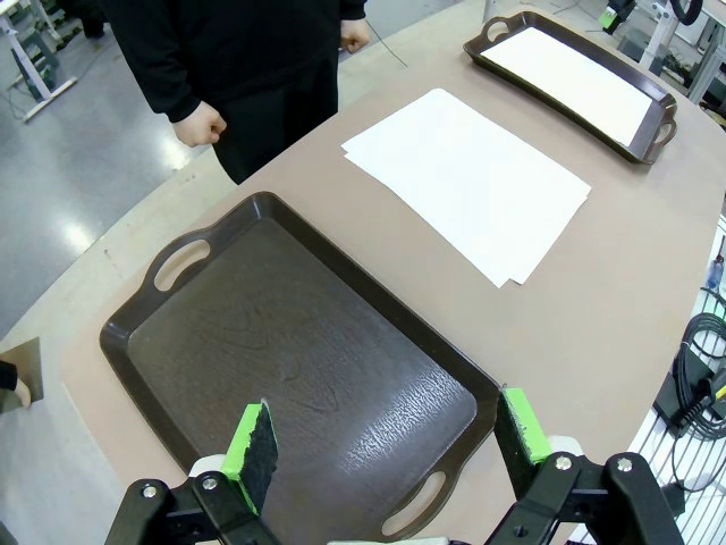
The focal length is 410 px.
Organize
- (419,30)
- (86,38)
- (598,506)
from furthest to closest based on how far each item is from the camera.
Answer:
1. (86,38)
2. (419,30)
3. (598,506)

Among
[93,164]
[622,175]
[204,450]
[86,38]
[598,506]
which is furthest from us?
[86,38]

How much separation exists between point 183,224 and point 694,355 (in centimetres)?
175.6

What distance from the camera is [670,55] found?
196.2 cm

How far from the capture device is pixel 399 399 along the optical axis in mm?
410

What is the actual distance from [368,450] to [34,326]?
1819 millimetres

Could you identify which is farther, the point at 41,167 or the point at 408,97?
the point at 41,167

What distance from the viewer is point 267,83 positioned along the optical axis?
2.240ft

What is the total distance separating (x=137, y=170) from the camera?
1775 mm

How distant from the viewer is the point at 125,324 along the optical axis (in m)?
0.44

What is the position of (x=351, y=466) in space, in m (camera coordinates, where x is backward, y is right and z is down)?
(-0.381, -0.011, 0.189)

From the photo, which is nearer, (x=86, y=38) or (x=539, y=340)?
(x=539, y=340)

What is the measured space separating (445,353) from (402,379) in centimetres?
5.3

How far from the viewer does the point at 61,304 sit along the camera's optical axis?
146.7 cm

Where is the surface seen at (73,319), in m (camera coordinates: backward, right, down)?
(-1.434, -1.233, 0.179)

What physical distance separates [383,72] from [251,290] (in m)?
1.92

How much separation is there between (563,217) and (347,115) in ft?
1.15

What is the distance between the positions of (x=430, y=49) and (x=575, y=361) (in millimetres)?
2208

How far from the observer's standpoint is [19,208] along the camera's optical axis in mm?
1744

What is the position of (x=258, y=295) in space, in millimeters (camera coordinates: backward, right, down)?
(-464, -121, 21)

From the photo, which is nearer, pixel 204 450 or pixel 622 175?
pixel 204 450

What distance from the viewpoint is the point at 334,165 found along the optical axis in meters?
0.55

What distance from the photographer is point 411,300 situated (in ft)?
1.52
